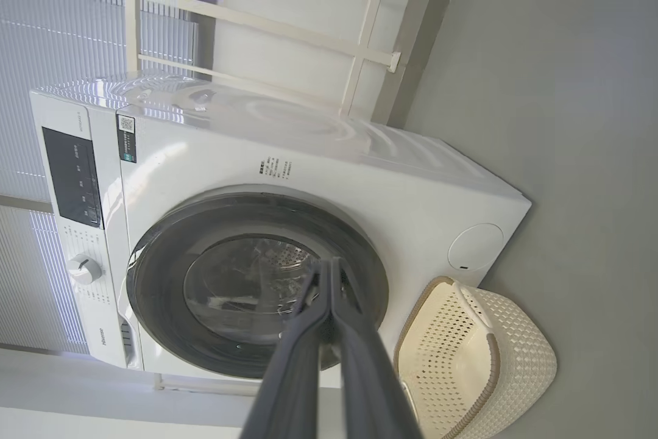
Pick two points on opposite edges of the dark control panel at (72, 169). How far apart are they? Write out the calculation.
Physical span ≈ 14.4 cm
Edge pixels: (66, 133), (82, 223)
Span in the image = √((82 − 66)² + (223 − 133)²) = 91 px
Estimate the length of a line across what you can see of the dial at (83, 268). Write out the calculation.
Physical span ≈ 5.4 cm
Edge pixels: (75, 256), (92, 281)
Span in the image = √((92 − 75)² + (281 − 256)²) = 30 px
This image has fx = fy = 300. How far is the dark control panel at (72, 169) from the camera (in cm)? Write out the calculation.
Depth = focal length × physical span ÷ span in the image = 300 × 14.4 ÷ 91 = 47.5 cm
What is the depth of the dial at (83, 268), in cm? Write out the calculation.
Depth = focal length × physical span ÷ span in the image = 300 × 5.4 ÷ 30 = 54.0 cm
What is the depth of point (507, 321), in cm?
43.7
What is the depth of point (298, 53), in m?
1.057
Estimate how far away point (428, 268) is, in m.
0.559
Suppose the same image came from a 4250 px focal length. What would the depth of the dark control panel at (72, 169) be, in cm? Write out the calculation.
Depth = focal length × physical span ÷ span in the image = 4250 × 14.4 ÷ 91 = 672.5 cm
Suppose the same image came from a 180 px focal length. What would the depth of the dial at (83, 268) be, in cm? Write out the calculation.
Depth = focal length × physical span ÷ span in the image = 180 × 5.4 ÷ 30 = 32.4 cm
